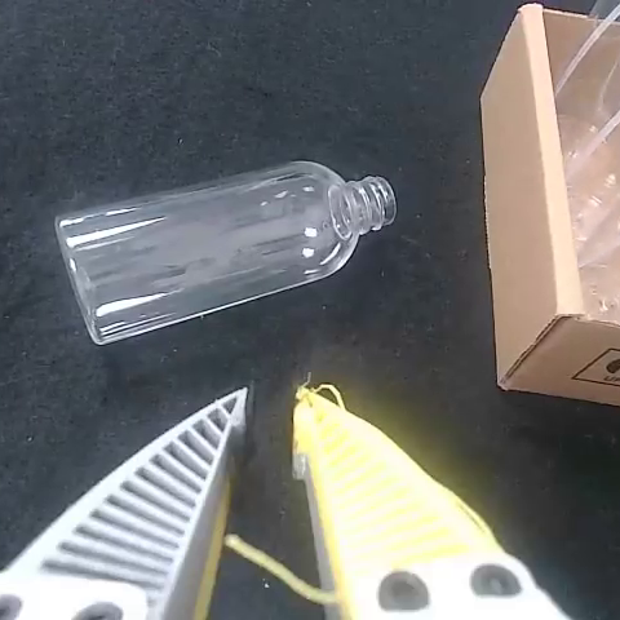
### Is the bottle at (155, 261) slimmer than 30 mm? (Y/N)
N.

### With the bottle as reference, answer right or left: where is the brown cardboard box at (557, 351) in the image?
right

